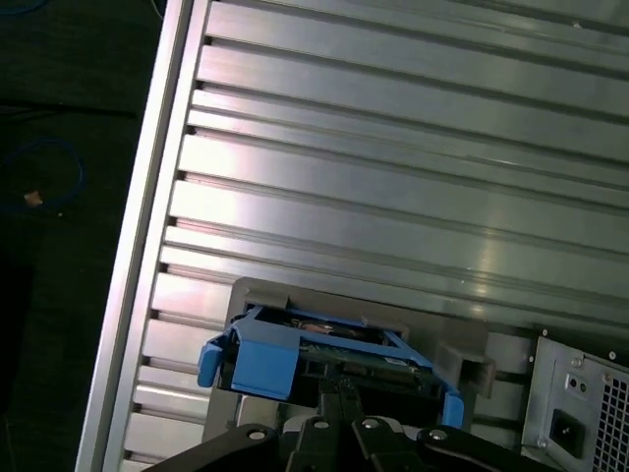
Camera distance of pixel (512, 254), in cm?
33.2
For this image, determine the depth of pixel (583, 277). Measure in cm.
33.3
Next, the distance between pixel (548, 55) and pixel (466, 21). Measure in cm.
7.8
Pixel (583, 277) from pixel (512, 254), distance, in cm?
6.6
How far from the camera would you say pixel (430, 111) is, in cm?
33.1
